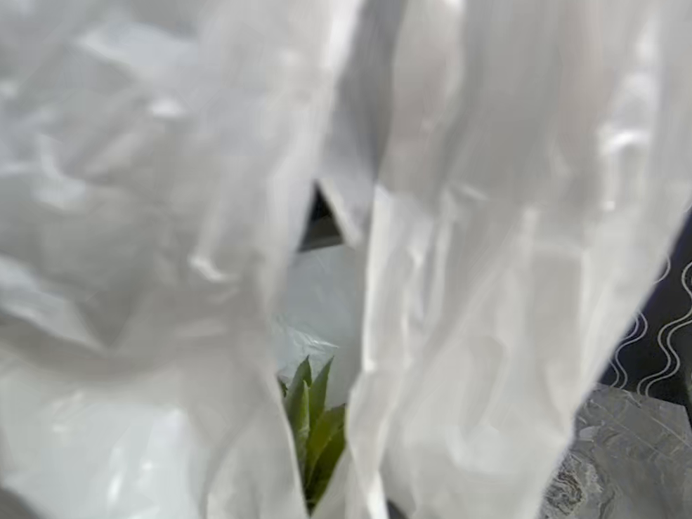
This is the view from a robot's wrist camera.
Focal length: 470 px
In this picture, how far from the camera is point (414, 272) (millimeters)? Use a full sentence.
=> The distance between the lens and point (414, 272) is 69 mm.
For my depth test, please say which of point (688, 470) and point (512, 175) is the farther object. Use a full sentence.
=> Of point (688, 470) and point (512, 175), the more distant from the viewpoint is point (688, 470).
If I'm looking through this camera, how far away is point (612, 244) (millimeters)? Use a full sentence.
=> The range from the camera to point (612, 244) is 74 mm.
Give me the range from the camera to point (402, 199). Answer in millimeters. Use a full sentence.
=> Point (402, 199) sits 67 mm from the camera.
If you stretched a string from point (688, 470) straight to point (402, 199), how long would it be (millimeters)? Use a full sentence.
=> The distance separating point (688, 470) and point (402, 199) is roughly 639 mm.
